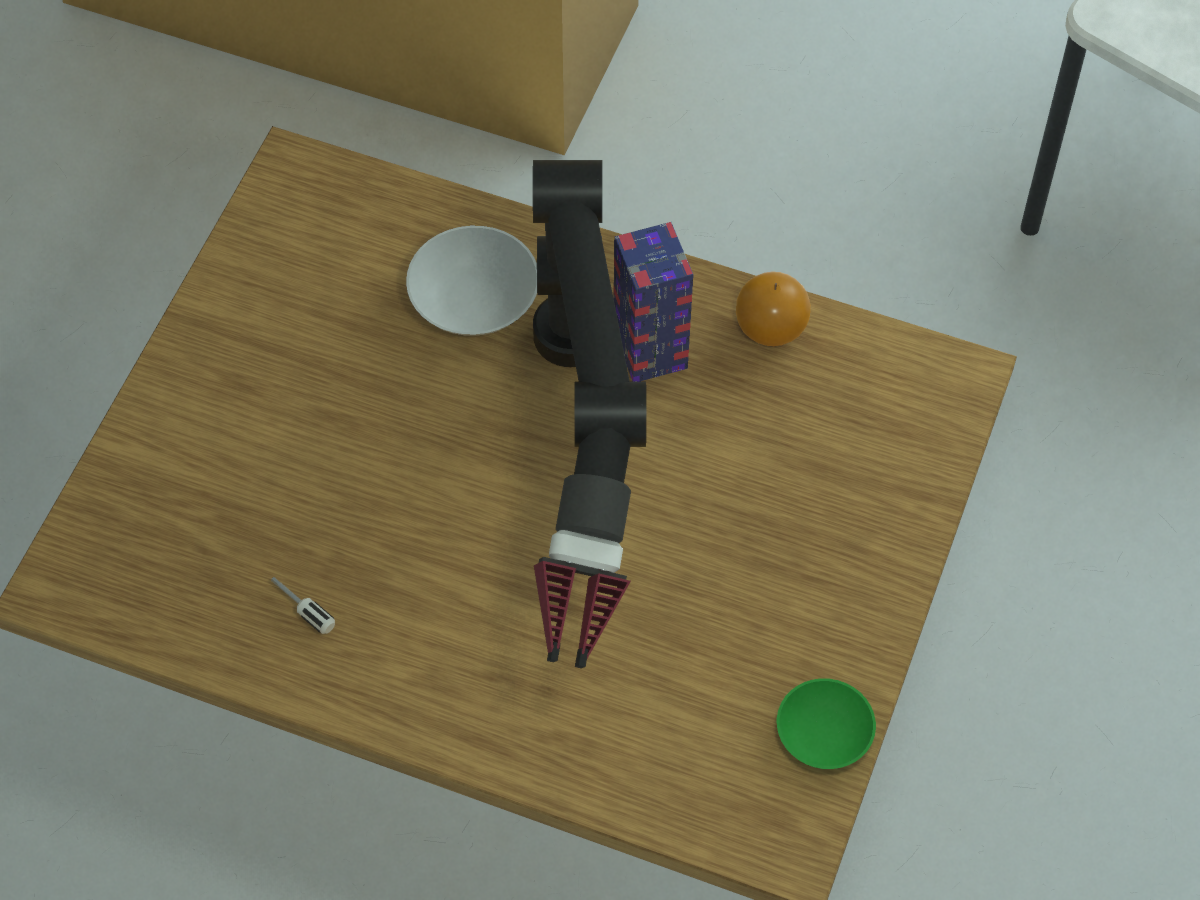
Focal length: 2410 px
estimated depth of the screwdriver seen at 310,611 = 8.3 feet
estimated depth of the bowl seen at 472,280 = 9.1 feet
estimated depth of the box seen at 653,301 = 8.4 feet
estimated depth of pixel 632,362 = 8.8 feet
estimated depth of pixel 656,411 = 8.8 feet
